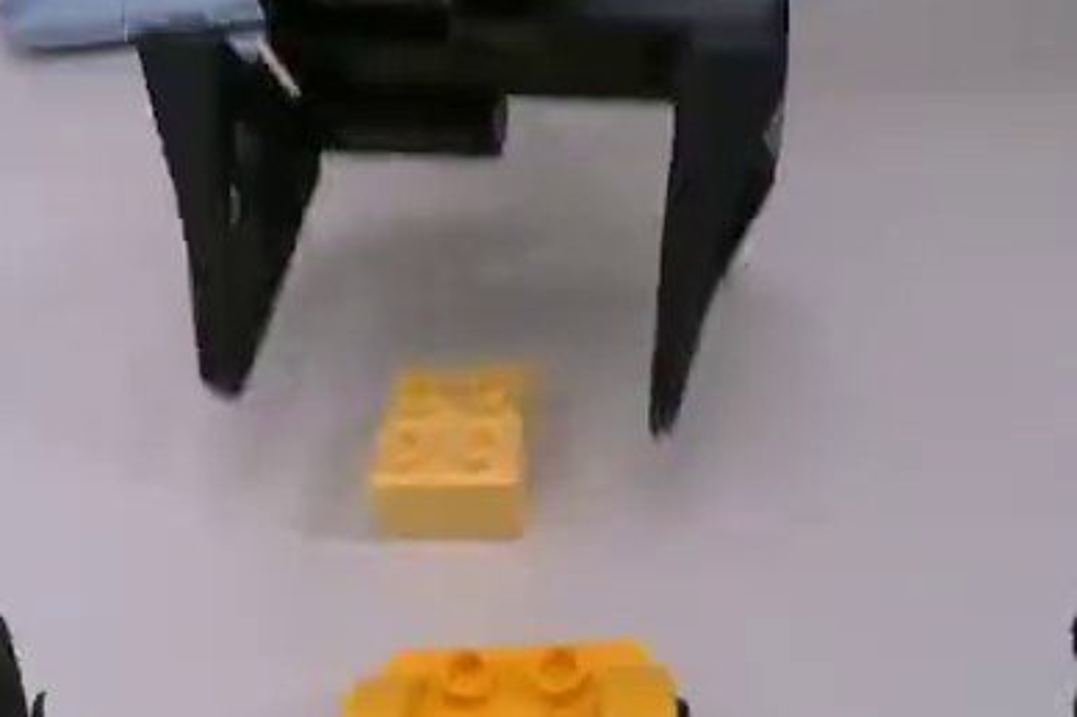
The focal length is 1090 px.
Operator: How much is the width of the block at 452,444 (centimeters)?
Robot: 3.3 centimeters.
